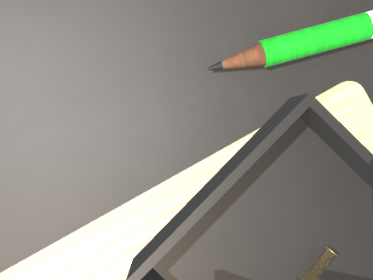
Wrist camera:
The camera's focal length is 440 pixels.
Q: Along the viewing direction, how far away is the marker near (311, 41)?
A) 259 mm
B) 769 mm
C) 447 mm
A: A
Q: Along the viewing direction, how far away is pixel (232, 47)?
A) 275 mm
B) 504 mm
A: A
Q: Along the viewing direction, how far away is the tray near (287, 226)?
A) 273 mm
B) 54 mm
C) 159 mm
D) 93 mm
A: A
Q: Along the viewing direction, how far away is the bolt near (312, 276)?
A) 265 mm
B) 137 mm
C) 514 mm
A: A
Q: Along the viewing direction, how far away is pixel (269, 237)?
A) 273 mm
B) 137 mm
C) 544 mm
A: A
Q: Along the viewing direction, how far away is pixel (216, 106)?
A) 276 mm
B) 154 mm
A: A
